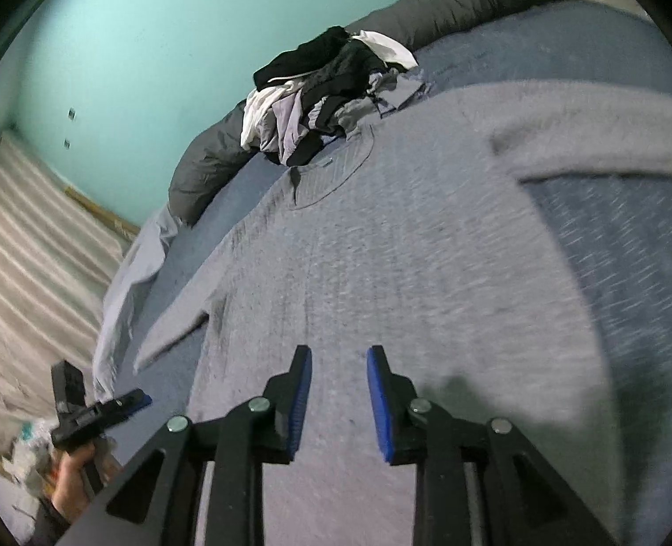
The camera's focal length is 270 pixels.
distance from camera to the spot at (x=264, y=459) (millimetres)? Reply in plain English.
The distance from the camera to the spot at (x=264, y=459) comes out to 65 mm.
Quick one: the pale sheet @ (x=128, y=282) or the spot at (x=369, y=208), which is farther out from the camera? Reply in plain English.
Of the spot at (x=369, y=208) and the pale sheet @ (x=128, y=282), the more distant from the viewpoint is the pale sheet @ (x=128, y=282).
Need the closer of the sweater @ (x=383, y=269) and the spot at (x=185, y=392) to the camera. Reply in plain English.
Depth-wise, of the sweater @ (x=383, y=269) and the spot at (x=185, y=392), the nearer is the sweater @ (x=383, y=269).
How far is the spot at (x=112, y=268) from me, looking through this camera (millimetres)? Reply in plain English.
The distance from the camera to the spot at (x=112, y=268) is 1361 mm.
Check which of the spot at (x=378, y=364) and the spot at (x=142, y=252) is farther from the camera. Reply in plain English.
Comparing the spot at (x=142, y=252) and the spot at (x=378, y=364), the more distant object is the spot at (x=142, y=252).
